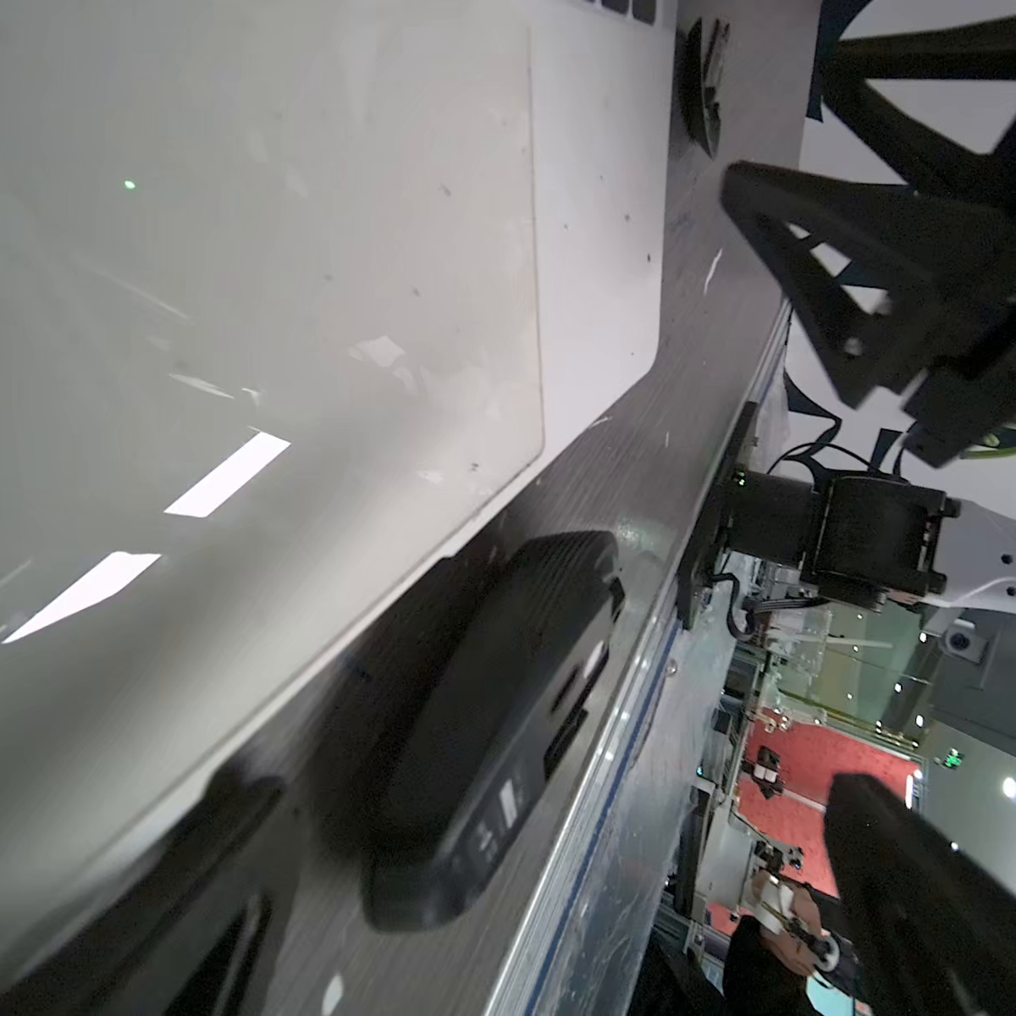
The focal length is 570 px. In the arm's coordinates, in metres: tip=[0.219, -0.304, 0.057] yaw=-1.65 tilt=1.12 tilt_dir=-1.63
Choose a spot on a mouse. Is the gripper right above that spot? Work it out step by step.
Mouse: pixel (489, 730)
Going straight down, the gripper lands at: (358, 716)
Gap right in the image ~ 0.012 m
Gap up in the image ~ -0.005 m
Image right, in the arm's axes = (cos(yaw), sin(yaw)) = (cos(-1.65), sin(-1.65)) = (-0.079, -0.997)
Image up, in the arm's axes = (-sin(yaw), cos(yaw)) = (0.997, -0.079)
Move = gap right * image right + gap up * image up = 0.012 * (-0.079, -0.997) + (-0.005) * (0.997, -0.079) = (-0.006, -0.012) m
Target = tip + move = (0.219, -0.304) + (-0.006, -0.012) = (0.213, -0.316) m
Length of the move = sqrt((-0.006)**2 + (-0.012)**2) = 0.013 m
Lined up (within 0.02 m)? 0.013 < 0.02, so yes
